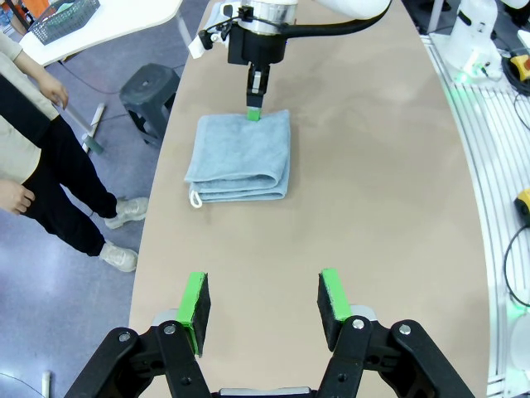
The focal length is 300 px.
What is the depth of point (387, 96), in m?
0.545
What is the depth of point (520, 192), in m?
0.519
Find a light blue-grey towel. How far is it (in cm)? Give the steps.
Location: (242, 155)
Edge pixels: (191, 159), (289, 154)
Apparent size = sqrt((289 - 191)^2 + (159 - 154)^2) = 98 px
Physical size: about 17.7 cm
Depth = focal length * physical size / apparent size = 300 * 17.7 / 98 = 54.2 cm
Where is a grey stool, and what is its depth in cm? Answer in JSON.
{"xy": [147, 94], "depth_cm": 130.7}
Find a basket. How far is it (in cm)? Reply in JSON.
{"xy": [52, 25], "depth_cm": 87.5}
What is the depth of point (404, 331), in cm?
9.3
